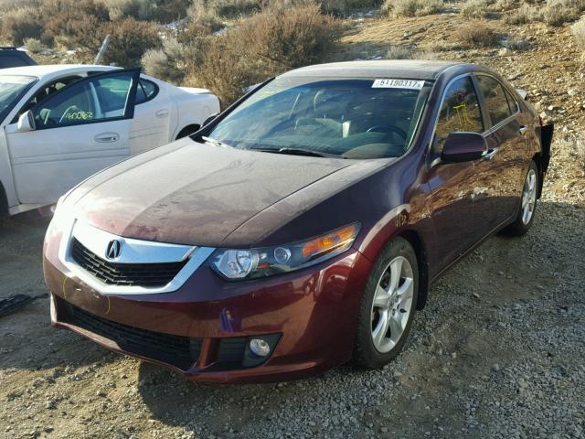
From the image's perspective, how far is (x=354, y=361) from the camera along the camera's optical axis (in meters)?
3.11

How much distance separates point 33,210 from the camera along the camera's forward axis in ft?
20.8

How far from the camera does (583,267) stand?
15.4 feet

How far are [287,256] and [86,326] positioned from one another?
121 centimetres

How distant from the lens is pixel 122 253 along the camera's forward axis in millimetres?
2832

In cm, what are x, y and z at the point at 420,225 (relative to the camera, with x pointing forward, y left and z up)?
(339, -73, -3)

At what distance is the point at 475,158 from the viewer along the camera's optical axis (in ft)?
12.0

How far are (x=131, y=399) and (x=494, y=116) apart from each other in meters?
3.32

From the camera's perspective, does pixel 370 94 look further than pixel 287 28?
No

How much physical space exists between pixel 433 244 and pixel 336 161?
0.78 metres

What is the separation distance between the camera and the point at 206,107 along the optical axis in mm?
7125

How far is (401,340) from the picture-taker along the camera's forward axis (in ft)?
11.1

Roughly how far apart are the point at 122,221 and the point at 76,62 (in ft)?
51.2

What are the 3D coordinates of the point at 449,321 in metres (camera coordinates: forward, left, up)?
(3.89, -1.03, -0.67)

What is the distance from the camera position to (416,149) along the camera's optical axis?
140 inches

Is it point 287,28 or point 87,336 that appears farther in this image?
point 287,28

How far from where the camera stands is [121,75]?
6.31 metres

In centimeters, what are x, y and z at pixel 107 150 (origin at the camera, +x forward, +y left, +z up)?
(592, 185, 69)

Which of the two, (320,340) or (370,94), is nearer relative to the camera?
(320,340)

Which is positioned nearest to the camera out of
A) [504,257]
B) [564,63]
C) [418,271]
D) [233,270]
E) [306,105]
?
[233,270]

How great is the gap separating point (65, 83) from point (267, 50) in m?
8.01

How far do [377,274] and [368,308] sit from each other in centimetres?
18

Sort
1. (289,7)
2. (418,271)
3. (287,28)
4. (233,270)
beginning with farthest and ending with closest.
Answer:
(289,7) → (287,28) → (418,271) → (233,270)
